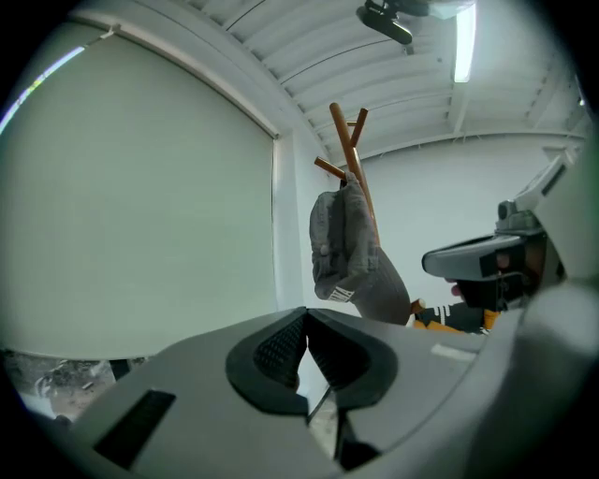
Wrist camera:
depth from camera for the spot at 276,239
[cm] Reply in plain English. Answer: The spot at 276,239 is at a depth of 107.2 cm.
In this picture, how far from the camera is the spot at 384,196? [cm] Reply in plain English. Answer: The distance from the camera to the spot at 384,196 is 172.3 cm.
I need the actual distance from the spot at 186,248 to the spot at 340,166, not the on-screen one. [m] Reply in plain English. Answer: As the crow flies, the spot at 186,248 to the spot at 340,166 is 2.168 m.
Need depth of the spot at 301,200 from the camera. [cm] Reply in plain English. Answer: The depth of the spot at 301,200 is 111.2 cm.
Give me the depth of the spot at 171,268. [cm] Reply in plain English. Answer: The camera is separated from the spot at 171,268 by 45.8 cm.
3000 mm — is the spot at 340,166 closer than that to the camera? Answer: yes
